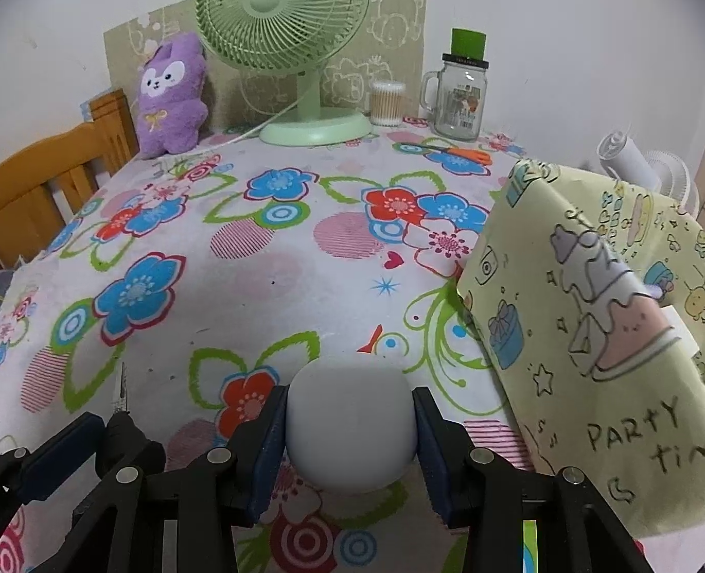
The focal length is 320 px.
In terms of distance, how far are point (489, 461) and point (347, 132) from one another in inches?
17.07

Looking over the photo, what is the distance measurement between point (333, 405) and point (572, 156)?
32.35 inches

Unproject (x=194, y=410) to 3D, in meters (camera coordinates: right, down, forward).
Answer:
(-0.081, 0.062, 0.139)

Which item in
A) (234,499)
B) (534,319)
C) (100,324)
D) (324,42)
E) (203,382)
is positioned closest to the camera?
(234,499)

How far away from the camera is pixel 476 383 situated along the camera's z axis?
152 millimetres

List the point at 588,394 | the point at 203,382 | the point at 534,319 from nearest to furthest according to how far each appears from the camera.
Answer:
the point at 588,394 < the point at 534,319 < the point at 203,382

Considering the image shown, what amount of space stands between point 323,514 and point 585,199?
0.200 metres

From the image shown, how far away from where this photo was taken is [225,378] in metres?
0.153

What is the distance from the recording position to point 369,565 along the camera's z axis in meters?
0.089

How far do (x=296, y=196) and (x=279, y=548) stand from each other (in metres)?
0.277

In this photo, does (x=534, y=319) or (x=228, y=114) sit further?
(x=228, y=114)

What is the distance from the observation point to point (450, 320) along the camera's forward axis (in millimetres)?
182

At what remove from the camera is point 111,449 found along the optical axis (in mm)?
93

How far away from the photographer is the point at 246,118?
0.510 metres

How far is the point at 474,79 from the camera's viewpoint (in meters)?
0.374

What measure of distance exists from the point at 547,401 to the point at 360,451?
3.05 inches

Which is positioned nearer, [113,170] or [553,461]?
[553,461]

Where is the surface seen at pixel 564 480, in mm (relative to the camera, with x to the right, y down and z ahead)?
(56, 49, 57)

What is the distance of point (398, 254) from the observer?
0.227 m

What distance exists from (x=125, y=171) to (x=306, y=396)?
0.526 m

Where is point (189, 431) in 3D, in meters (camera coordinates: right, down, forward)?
(-0.081, 0.070, 0.130)

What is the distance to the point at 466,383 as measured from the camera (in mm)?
152
